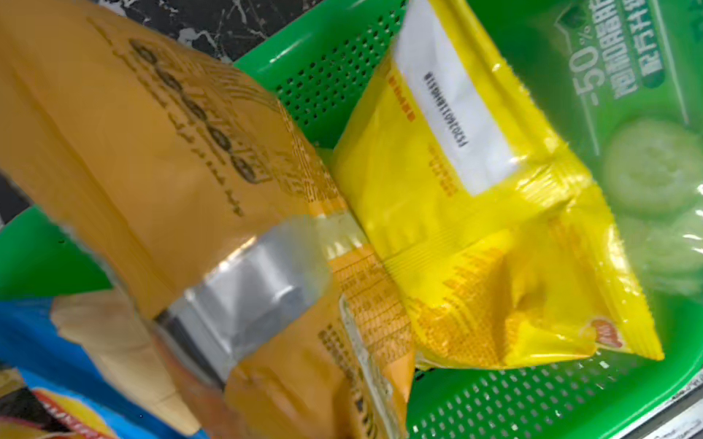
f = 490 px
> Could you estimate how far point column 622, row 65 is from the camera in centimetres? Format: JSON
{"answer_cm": 18.3}
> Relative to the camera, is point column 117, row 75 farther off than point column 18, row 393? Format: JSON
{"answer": false}
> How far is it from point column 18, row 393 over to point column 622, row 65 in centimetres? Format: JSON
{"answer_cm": 26.3}
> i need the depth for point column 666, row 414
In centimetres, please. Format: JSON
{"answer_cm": 36.0}
